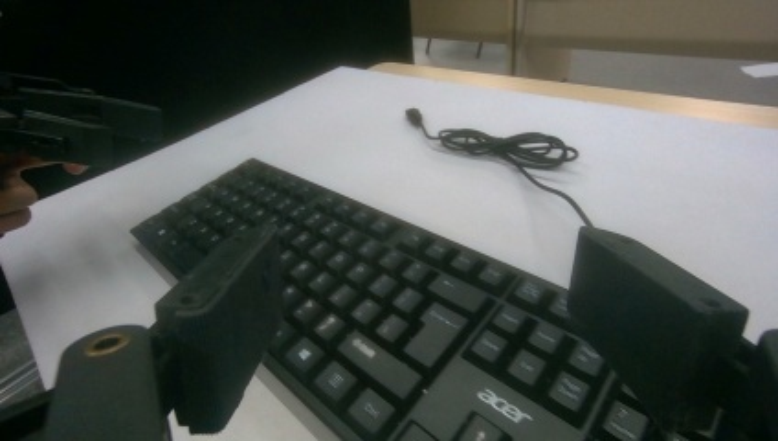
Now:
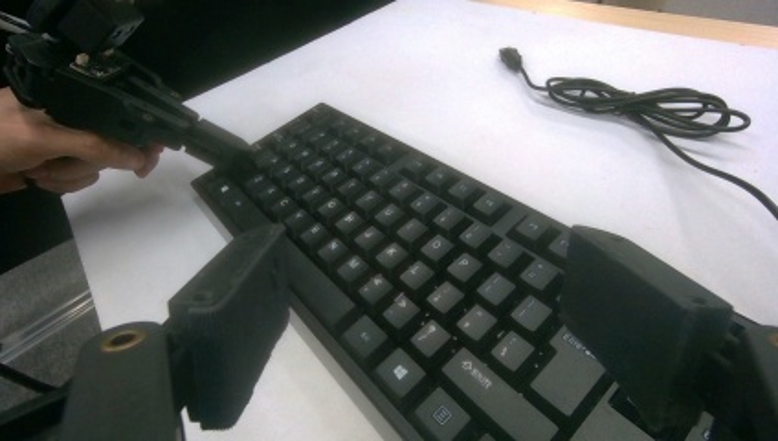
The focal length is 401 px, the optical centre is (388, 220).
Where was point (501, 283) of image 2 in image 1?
[387, 281]
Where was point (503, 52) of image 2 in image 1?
[408, 112]
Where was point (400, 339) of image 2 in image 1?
[306, 331]
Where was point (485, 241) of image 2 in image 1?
[378, 252]
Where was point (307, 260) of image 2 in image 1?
hidden
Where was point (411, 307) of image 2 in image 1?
[317, 306]
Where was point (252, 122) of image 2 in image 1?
[190, 178]
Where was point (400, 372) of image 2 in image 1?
[304, 354]
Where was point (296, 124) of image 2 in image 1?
[229, 176]
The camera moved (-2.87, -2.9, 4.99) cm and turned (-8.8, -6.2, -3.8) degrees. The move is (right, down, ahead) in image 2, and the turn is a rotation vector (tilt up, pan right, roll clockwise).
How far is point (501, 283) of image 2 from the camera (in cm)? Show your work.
Match in image 1: (387, 281)
Lens distortion: small
With the camera's turn undone = (387, 281) rotated by (8.8, 6.2, 3.8) degrees = (428, 220)
Shift in x = 428 − 501 = -73 px
Pixels from centre = 428 − 388 = 40 px
Depth = (focal length × move right − pixels from centre × move ahead) / shift = (401 × (-2.87) − 40 × 4.99) / (-73) = (-1150.87 − 199.6) / (-73) = -1350.47 / (-73) = 18.5 cm
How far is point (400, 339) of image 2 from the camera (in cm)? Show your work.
Match in image 1: (306, 331)
Lens distortion: small
With the camera's turn undone = (306, 331) rotated by (8.8, 6.2, 3.8) degrees = (347, 262)
Shift in y = 262 − 339 = -77 px
Pixels from centre = 262 − 220 = 42 px
Depth = (focal length × move down − pixels from centre × move ahead) / shift = (401 × (-2.9) − 42 × 4.99) / (-77) = (-1162.9 − 209.58) / (-77) = -1372.48 / (-77) = 17.8 cm
